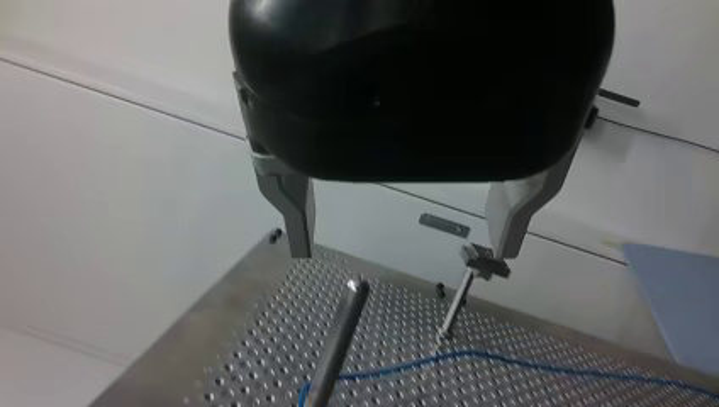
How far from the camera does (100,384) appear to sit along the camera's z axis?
128.0 cm

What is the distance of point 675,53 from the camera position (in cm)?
123.9

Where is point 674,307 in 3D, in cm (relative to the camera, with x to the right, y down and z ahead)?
(60.1, 17.2, 100.7)

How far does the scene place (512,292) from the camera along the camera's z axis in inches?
47.75

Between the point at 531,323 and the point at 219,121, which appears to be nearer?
the point at 531,323

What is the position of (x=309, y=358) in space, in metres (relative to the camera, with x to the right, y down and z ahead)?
(-0.049, 0.121, 0.450)

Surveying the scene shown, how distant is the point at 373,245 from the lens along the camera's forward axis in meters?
1.214

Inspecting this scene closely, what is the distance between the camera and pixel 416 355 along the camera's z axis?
1.693 feet

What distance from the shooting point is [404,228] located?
1194 mm

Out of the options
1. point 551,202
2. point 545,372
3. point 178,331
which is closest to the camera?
point 178,331

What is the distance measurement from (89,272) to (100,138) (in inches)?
13.76

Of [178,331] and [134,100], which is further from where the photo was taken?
[134,100]

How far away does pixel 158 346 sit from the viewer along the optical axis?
39.9 centimetres

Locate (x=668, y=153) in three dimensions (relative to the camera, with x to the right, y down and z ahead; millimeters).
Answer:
(768, -167, 1309)

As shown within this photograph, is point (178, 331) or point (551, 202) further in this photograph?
point (551, 202)

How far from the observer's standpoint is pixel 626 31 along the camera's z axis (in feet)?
4.069

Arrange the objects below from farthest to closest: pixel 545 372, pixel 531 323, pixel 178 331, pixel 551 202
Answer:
pixel 551 202 > pixel 531 323 > pixel 545 372 > pixel 178 331

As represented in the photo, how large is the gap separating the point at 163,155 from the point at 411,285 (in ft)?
2.536

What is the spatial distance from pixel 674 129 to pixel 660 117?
0.046 meters

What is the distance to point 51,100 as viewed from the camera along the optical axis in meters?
1.190

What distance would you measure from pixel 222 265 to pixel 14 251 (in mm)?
543

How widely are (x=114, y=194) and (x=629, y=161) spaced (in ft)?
4.223

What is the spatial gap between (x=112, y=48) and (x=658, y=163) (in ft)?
4.707
